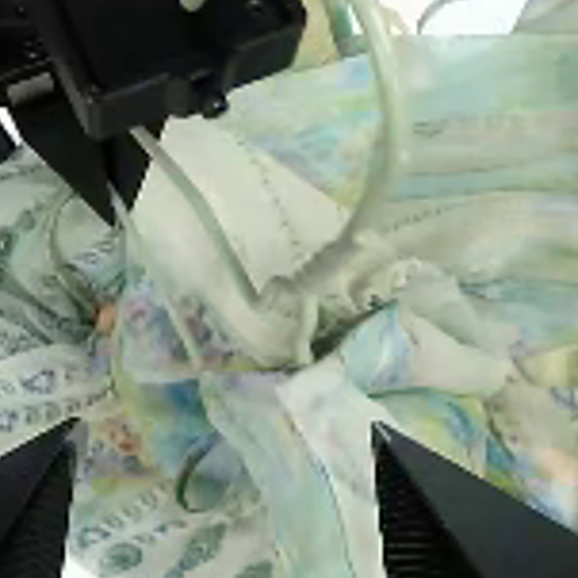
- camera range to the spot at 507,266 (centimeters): 39.8
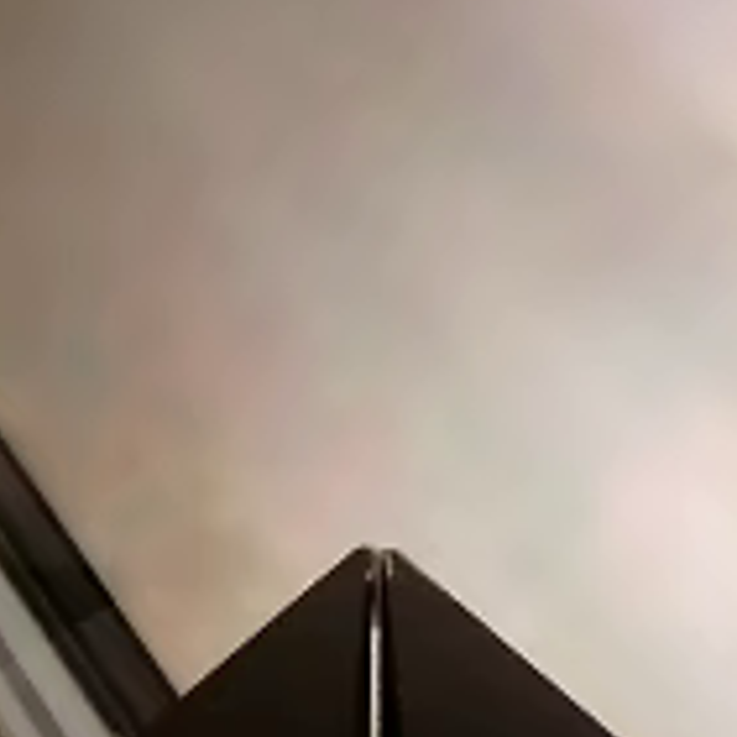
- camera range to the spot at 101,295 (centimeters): 51.4
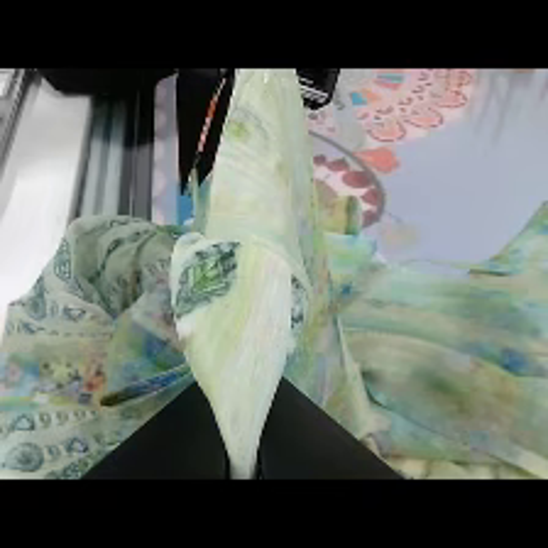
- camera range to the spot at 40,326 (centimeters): 39.4
